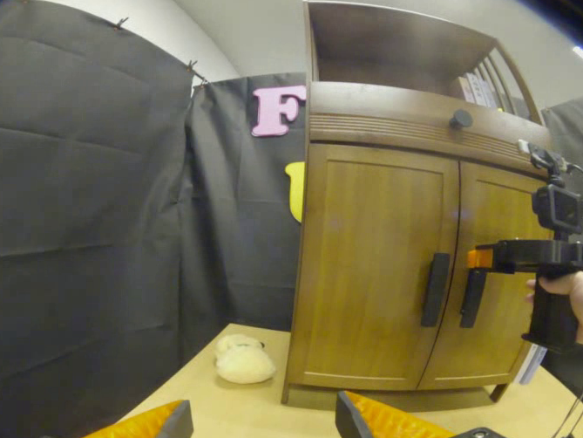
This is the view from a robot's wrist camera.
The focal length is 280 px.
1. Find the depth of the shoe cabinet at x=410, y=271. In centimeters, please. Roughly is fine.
38
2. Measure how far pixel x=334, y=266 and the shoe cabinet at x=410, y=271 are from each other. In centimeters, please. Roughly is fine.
12
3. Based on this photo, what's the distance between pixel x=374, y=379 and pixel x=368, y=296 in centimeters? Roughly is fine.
18
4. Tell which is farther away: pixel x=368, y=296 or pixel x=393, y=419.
pixel x=368, y=296
